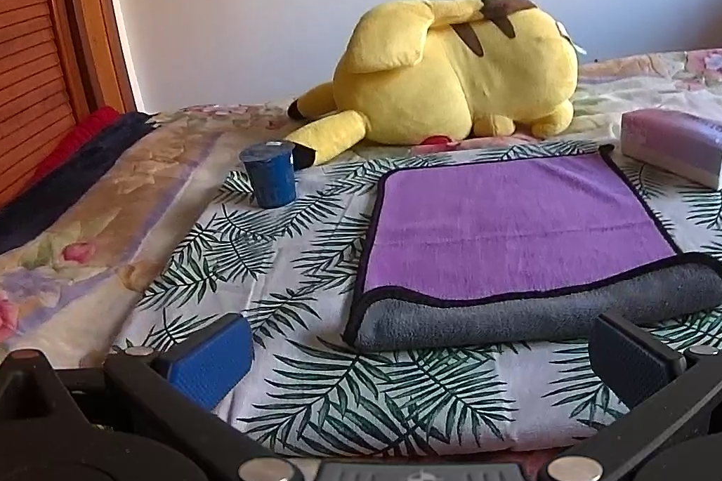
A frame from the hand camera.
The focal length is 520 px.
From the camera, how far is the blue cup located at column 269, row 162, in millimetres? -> About 584 millimetres.
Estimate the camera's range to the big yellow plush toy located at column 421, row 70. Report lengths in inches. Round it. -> About 30 inches.
